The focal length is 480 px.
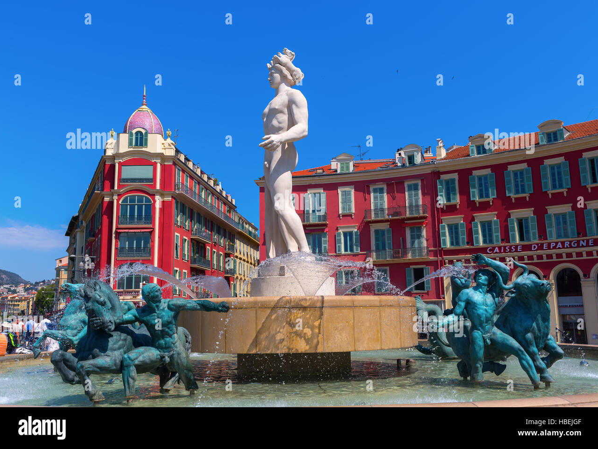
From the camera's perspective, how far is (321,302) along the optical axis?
7.06 m

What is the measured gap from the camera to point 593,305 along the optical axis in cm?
2949

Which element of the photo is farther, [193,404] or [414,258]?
[414,258]

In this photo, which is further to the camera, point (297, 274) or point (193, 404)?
point (297, 274)

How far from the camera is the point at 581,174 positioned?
3147 cm

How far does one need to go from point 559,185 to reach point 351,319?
3059 cm

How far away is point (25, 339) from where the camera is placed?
19422 millimetres

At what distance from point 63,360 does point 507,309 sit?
582cm

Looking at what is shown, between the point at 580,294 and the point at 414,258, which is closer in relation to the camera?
the point at 580,294

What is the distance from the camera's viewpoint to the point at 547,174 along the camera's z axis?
1298 inches

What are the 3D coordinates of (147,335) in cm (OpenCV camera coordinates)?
(-192, 141, 615)

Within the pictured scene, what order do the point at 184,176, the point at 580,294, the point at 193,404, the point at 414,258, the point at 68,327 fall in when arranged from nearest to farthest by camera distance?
the point at 193,404
the point at 68,327
the point at 580,294
the point at 414,258
the point at 184,176

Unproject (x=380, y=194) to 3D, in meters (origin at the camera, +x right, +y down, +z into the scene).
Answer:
(6.49, -2.37, 38.55)

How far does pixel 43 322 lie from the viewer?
13.0 meters

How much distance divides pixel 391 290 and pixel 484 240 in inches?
328

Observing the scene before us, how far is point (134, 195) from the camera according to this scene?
42427 mm

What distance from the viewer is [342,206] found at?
128 feet

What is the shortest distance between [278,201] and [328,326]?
9.82ft

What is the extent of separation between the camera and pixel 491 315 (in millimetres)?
6598

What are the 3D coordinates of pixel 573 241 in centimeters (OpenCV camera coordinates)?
(1758, 110, 3104)

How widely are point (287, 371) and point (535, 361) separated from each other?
3.75 m

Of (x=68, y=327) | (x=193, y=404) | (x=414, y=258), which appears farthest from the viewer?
(x=414, y=258)

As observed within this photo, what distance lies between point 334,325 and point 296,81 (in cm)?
513
